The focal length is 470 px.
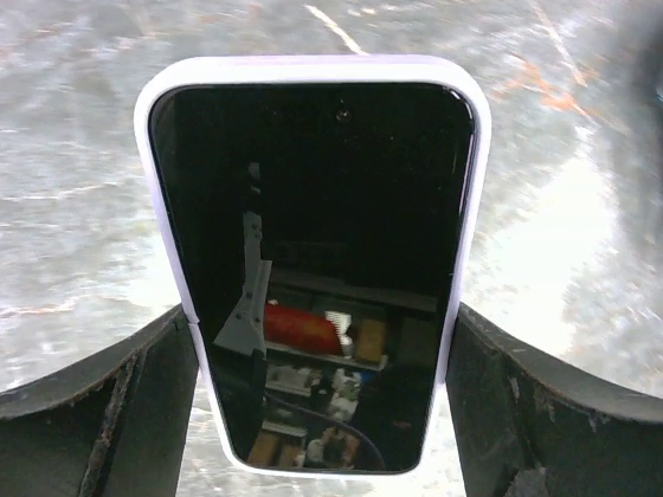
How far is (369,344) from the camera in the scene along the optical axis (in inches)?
5.43

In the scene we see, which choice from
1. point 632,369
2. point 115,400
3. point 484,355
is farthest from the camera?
point 632,369

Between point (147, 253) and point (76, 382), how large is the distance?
15.4 cm

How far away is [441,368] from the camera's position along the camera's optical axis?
0.459ft

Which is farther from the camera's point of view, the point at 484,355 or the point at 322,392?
the point at 322,392

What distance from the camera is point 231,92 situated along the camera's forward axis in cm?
9.9

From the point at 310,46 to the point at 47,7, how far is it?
11.7 centimetres

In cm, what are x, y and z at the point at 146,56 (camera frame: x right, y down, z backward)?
(-8.5, -8.8, -21.2)

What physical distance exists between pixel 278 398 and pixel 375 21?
17.6 cm

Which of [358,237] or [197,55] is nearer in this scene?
[358,237]

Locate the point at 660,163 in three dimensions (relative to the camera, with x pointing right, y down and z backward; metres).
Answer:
(0.179, -0.046, -0.252)

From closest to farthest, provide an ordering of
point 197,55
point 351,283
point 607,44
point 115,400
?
1. point 115,400
2. point 351,283
3. point 197,55
4. point 607,44

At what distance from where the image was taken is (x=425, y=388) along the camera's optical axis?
0.145m

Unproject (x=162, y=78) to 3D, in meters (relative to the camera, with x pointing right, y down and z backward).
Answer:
(-0.037, -0.037, -0.100)

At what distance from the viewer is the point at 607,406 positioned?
0.067 m

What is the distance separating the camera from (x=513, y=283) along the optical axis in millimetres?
255

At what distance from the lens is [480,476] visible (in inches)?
4.27

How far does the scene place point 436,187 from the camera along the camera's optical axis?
10.8 centimetres

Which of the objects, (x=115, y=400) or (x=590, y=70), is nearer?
(x=115, y=400)

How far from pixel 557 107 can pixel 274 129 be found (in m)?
0.193

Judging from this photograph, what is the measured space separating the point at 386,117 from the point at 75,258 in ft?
0.619

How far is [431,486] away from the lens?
10.80 inches

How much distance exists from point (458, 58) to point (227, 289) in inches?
6.75
